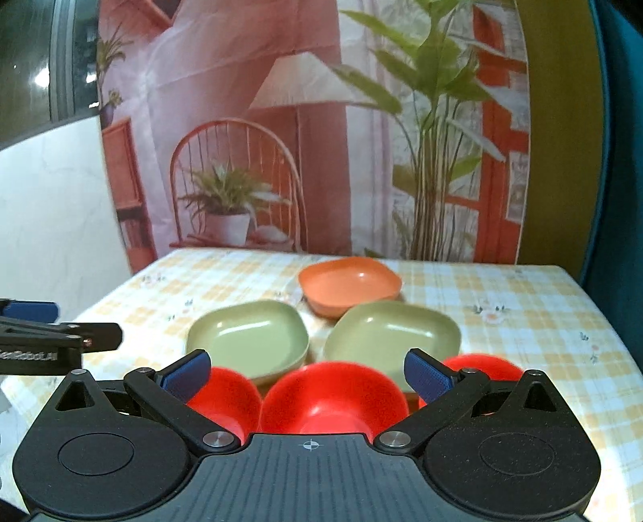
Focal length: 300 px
**Question:** Let me know the depth of the orange plate at (349,285). In inches, please.
**Answer:** about 19.6 in

**Question:** Please tell me the depth of the checked tablecloth at (522,304) as seen from the camera. In inches, please.
**Answer:** about 15.8 in

**Question:** depth check: the surface at (355,476) vs the surface at (207,42), which is farther
**Answer:** the surface at (207,42)

**Question:** How far does the camera sit from the surface at (136,84) in inches?
**Answer:** about 26.0 in

**Question:** Compare the depth of the surface at (294,199) and the surface at (446,224). Which is farther?
**Answer:** the surface at (294,199)

**Question:** Depth of the surface at (530,255) from the viewer in inches?
**Answer:** about 21.8 in

**Question:** depth of the surface at (477,133)
In inches, please.
**Answer:** about 19.1 in

**Question:** how far away is the checked tablecloth at (522,304) from the orange plate at (349,285)
In inches, please.
**Answer:** about 11.8 in

